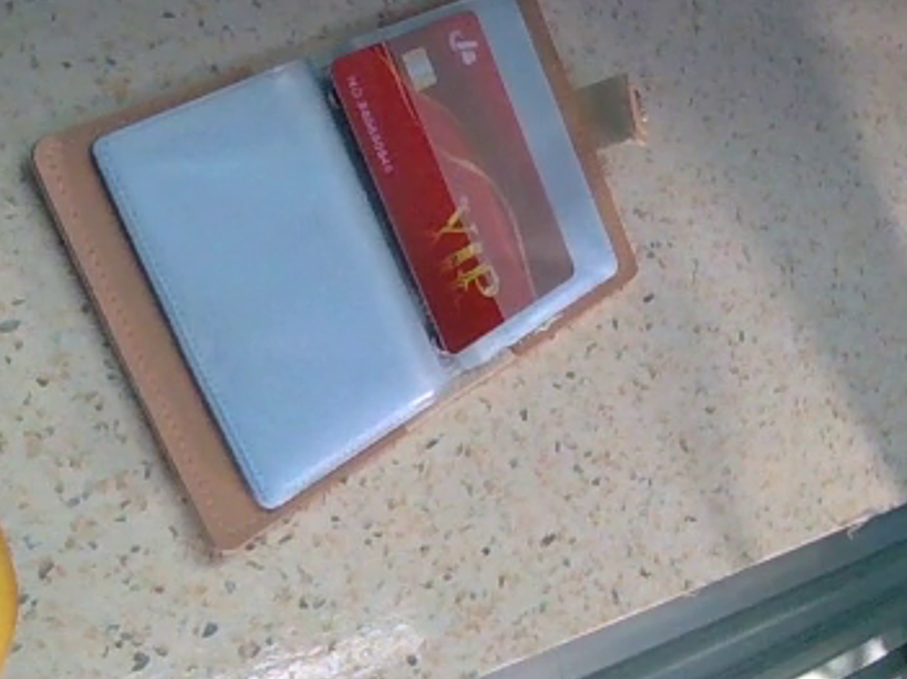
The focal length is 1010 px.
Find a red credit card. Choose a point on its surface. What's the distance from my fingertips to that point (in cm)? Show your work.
Where the fingertips would meet: at (504, 569), depth ≈ 9.3 cm
Red credit card: at (425, 96), depth ≈ 27.8 cm
Ahead = object depth - fingertip depth = 27.8 - 9.3 = 18.5 cm
Right of the fingertips ≈ -1.9 cm
Down from the fingertips ≈ -6.3 cm
Total distance = √(ahead² + right² + down²) = √(18.5² + (-1.9)² + (-6.3)²) = 19.6 cm
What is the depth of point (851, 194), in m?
0.414
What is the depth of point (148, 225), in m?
0.229
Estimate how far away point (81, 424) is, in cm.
22.2
